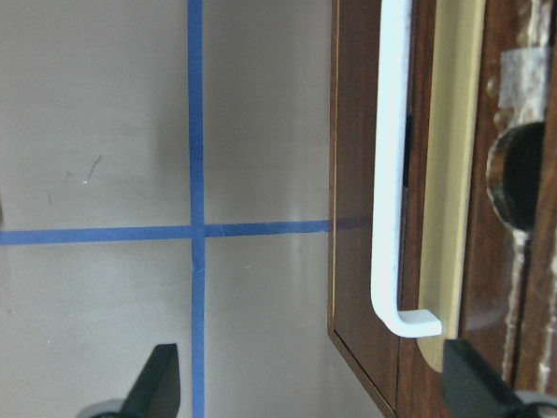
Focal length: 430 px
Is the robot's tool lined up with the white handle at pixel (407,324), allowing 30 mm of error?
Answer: No.
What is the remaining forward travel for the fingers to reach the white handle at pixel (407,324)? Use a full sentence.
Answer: Ignoring sideways offset, the white handle at pixel (407,324) is ahead of the fingertips along the gripper's pointing direction by 3.8 cm.
